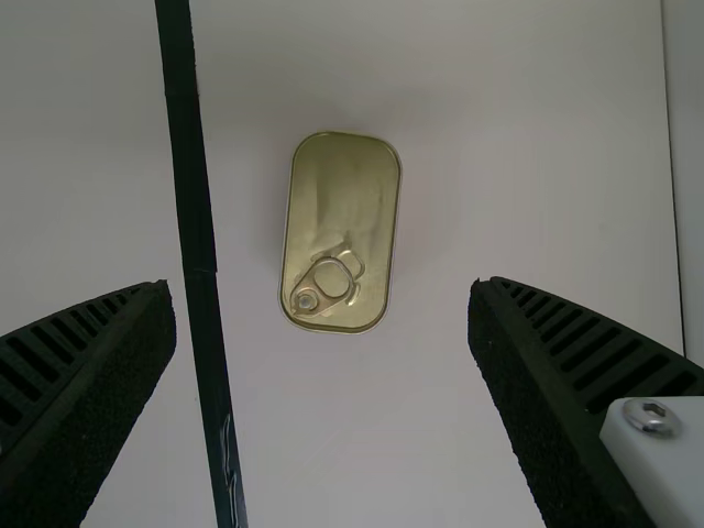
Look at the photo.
Question: The strip at (196, 210) sits toward which compass direction, west or east, if this photo was taken with the camera level and looking south?
Answer: east

Question: Would a gripper starting at the left edge of the image have more or less risk of hitting the strip at (196, 210) than one at the right edge?
Answer: more

